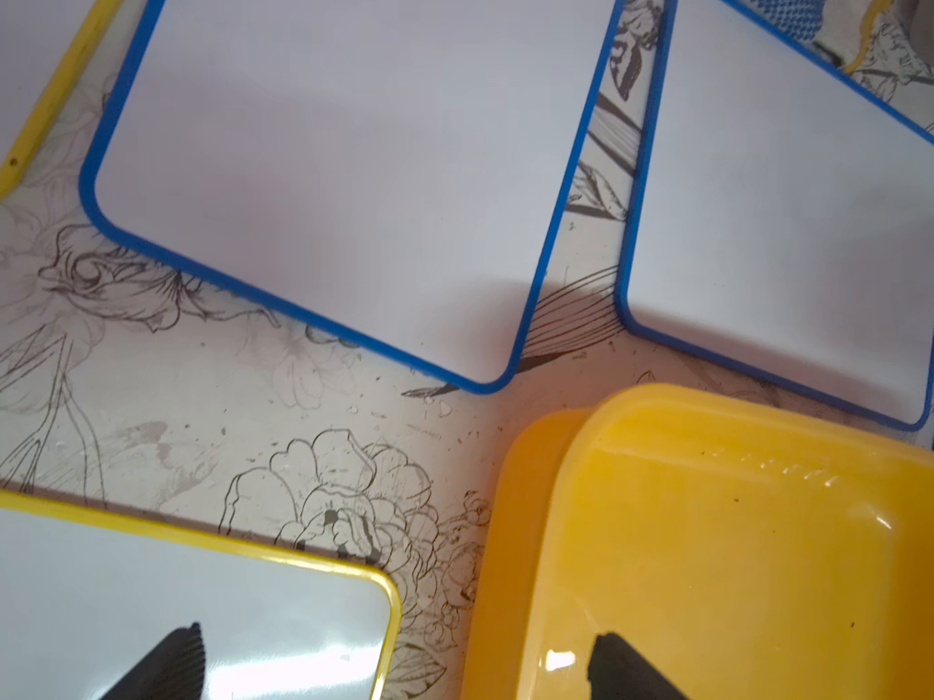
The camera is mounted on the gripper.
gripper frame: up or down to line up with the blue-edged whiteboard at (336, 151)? up
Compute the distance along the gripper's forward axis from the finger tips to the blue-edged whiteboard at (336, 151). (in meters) 0.179 m
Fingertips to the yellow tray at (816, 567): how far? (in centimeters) 36.2 cm
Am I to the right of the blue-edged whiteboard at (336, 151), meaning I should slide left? yes
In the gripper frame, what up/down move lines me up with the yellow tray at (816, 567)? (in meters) down by 0.148 m
